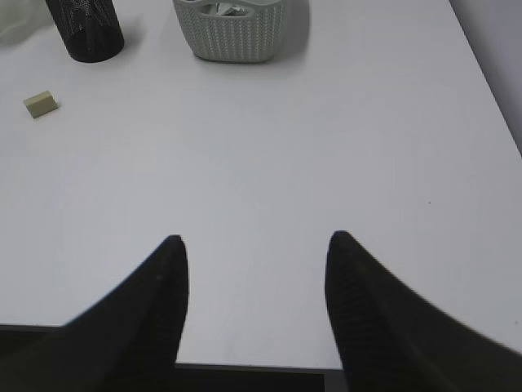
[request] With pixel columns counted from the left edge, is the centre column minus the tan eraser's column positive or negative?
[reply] Positive.
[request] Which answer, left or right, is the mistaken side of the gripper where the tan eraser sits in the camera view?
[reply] Right.
